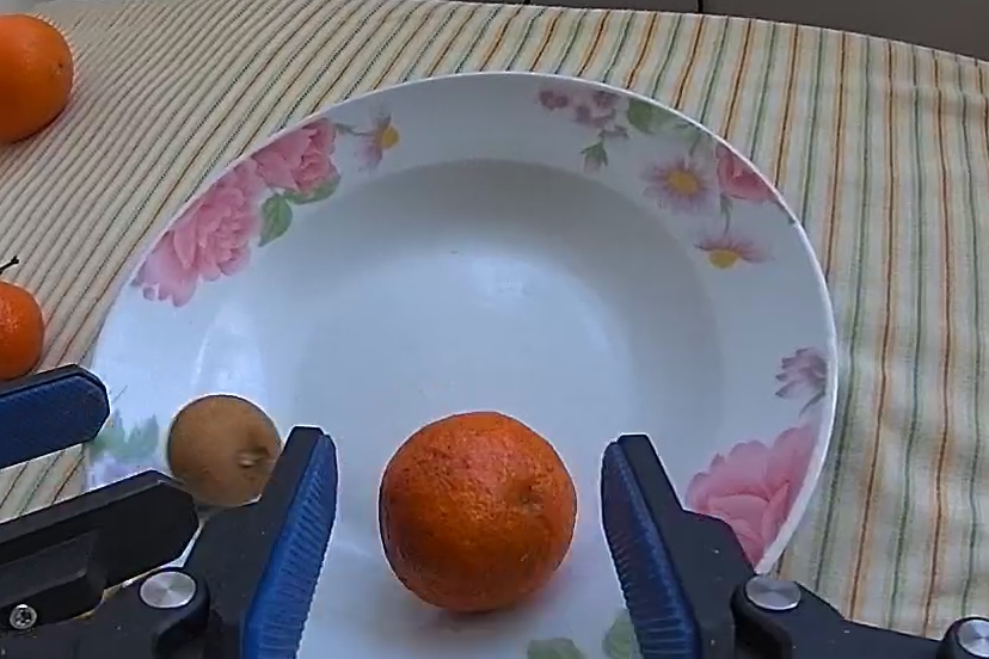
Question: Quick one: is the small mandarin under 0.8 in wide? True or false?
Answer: false

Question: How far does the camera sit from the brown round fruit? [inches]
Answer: 5.7 in

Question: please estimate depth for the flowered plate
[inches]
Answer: 6.0 in

